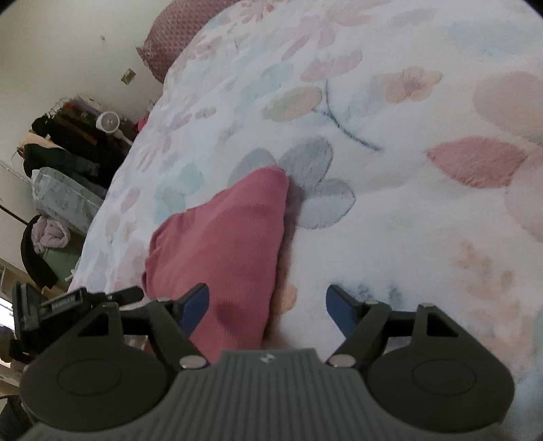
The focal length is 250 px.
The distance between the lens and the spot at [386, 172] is 0.20 metres.
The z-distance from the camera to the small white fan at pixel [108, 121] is 2.04 metres.
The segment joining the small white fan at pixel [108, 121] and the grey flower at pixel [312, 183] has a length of 2.66 metres.
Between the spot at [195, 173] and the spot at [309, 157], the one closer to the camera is the spot at [309, 157].
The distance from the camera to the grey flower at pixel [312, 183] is 0.25 metres.
